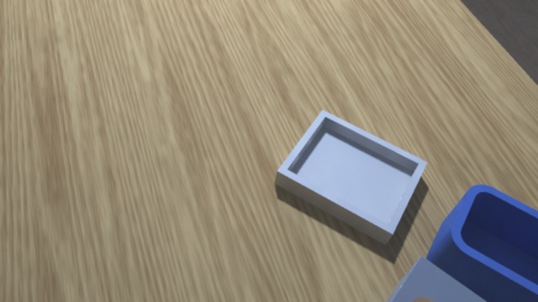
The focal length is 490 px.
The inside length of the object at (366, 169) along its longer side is 8.2 centimeters.
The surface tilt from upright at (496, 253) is 90 degrees.
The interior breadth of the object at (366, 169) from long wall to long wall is 6.5 centimeters.
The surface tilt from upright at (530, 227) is 0 degrees.
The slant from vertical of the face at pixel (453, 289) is 90 degrees.
